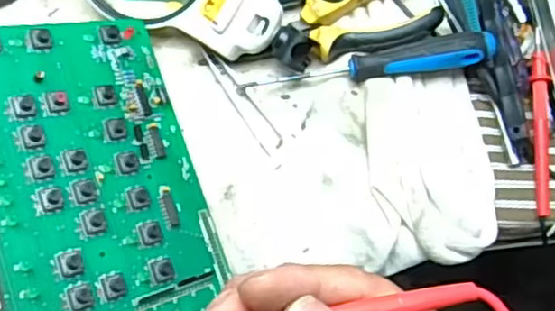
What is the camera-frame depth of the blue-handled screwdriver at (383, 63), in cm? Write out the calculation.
Edges: (237, 89), (497, 44)
True span across the line of sight ≈ 17.1 cm
Span in the image = √((497 - 237)² + (89 - 44)²) = 264 px
Focal length ≈ 650 px
Depth = focal length × true span / span in the image = 650 × 17.1 / 264 = 42.1 cm
